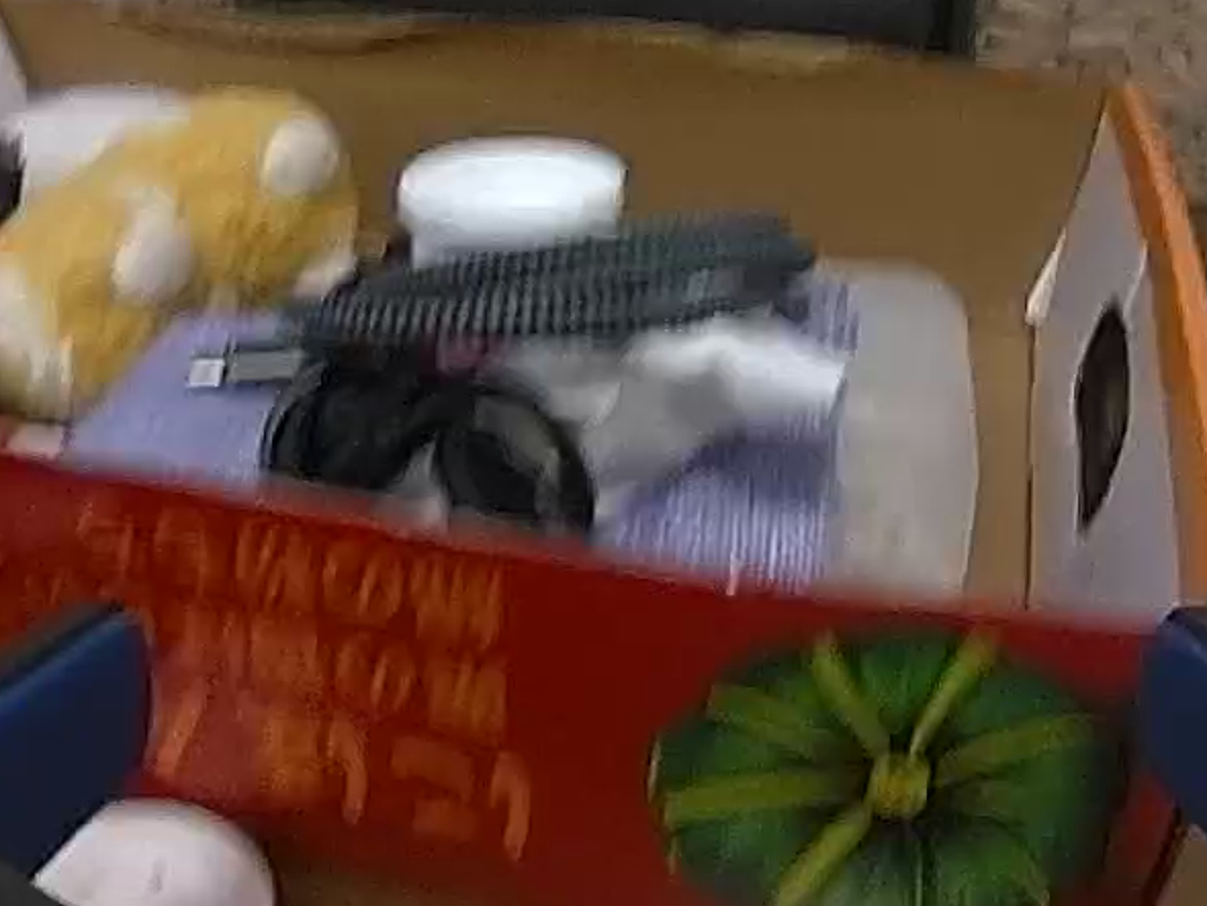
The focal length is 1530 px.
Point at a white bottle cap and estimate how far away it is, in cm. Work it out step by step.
Position in the image: (483, 195)
Edge pixels: (397, 207), (624, 177)
Apparent size = √((624 − 397)² + (207 − 177)²) = 229 px
Real size ≈ 4.2 cm
Depth = focal length × real size ÷ apparent size = 1530 × 4.2 ÷ 229 = 28.1 cm
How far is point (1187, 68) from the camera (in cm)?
47.6
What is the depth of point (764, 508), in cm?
23.4
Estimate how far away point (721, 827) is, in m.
0.187
